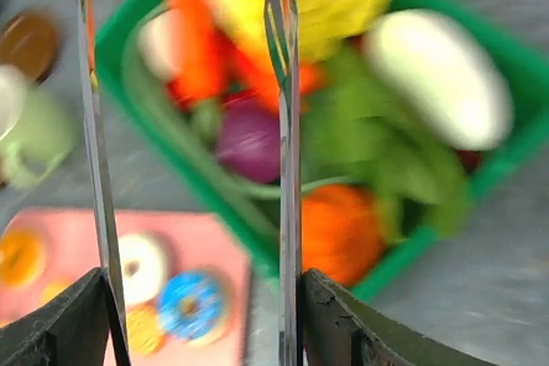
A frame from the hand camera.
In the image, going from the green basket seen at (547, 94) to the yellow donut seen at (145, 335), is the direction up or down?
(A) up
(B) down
(B)

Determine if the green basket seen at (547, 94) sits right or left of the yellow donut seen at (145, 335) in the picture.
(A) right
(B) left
(A)

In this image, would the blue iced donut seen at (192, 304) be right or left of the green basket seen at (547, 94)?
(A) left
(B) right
(A)

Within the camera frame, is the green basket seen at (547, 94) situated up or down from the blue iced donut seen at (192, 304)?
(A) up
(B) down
(A)

